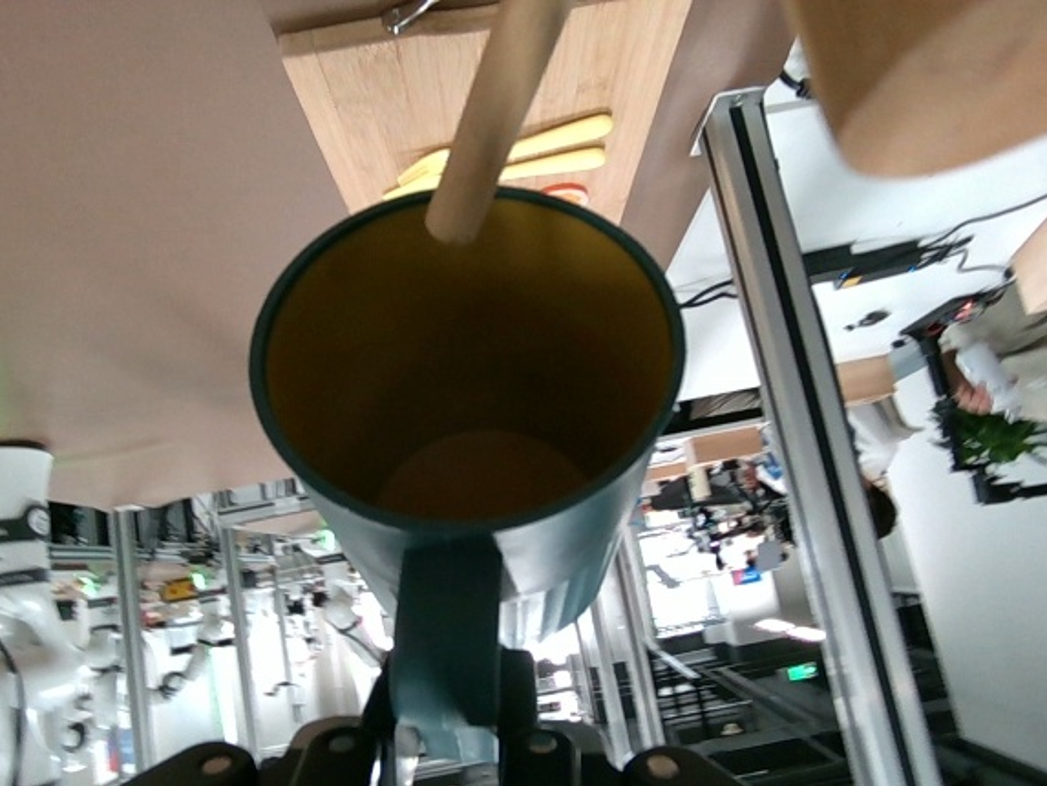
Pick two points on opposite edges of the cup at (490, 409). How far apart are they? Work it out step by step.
Real size ≈ 10.1 cm
Endpoints: (394, 201), (582, 609)
Size in the image = sqrt((582 - 394)^2 + (609 - 201)^2) = 449 px
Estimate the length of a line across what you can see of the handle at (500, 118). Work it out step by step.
Real size ≈ 1.0 cm
Endpoints: (465, 106), (520, 126)
Size in the image = sqrt((520 - 465)^2 + (126 - 106)^2) = 59 px
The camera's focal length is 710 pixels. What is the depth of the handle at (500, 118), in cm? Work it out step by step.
Distance = focal length * real size / size in the image = 710 * 1.0 / 59 = 12.0 cm
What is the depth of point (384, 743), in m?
0.13
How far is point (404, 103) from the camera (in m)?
0.45
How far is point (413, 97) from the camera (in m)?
0.45
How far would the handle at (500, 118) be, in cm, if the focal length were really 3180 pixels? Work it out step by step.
Distance = focal length * real size / size in the image = 3180 * 1.0 / 59 = 53.9 cm
